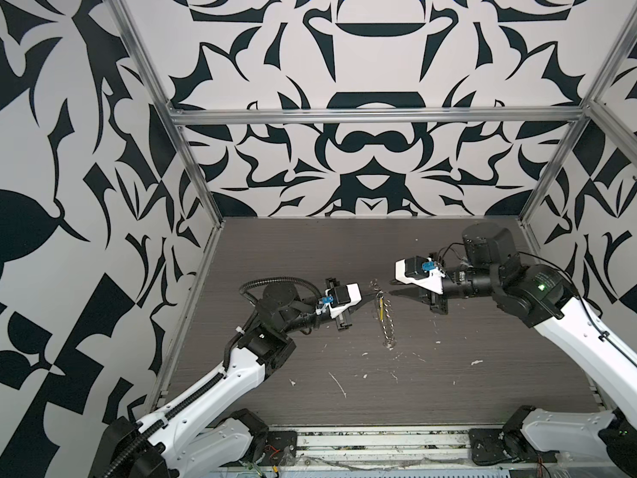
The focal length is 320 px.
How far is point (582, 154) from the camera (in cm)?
100.5
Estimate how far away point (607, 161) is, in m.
0.88
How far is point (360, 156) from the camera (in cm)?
107.1
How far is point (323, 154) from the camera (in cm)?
107.2
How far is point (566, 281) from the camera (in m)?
0.46
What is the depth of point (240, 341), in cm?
56.1
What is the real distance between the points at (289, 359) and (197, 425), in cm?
17.6
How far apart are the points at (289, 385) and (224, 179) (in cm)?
72.1
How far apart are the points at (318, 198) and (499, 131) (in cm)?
63.9
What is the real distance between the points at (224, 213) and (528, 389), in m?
1.16
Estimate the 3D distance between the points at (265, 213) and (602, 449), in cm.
114.5
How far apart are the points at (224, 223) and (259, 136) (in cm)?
39.4
